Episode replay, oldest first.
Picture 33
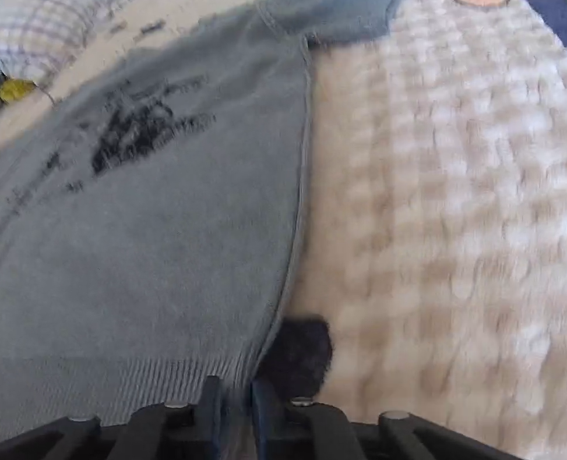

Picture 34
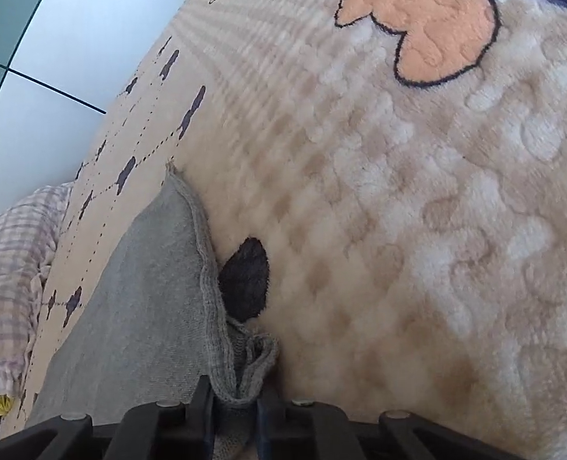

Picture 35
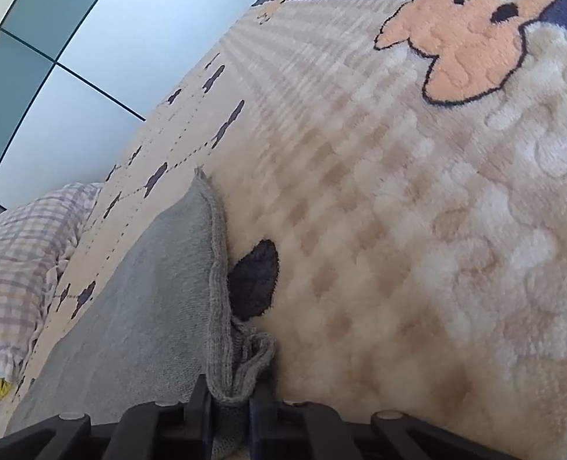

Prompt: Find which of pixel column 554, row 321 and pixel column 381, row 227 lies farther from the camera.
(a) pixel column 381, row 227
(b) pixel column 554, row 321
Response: a

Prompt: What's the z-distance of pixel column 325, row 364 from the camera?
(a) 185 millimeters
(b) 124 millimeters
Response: b

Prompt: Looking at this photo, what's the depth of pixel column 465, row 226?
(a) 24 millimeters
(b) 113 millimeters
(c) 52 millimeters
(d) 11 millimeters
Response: b

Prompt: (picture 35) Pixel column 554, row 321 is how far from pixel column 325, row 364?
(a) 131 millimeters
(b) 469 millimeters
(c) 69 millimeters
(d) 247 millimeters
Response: c

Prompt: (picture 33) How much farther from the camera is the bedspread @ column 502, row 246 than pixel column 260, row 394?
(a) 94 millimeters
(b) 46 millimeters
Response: b

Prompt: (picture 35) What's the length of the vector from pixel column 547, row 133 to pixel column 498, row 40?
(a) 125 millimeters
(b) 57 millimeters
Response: b

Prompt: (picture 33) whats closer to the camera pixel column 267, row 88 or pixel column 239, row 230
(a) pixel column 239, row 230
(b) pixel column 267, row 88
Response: a

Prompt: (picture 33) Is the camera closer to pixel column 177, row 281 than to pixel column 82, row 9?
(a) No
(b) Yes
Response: b

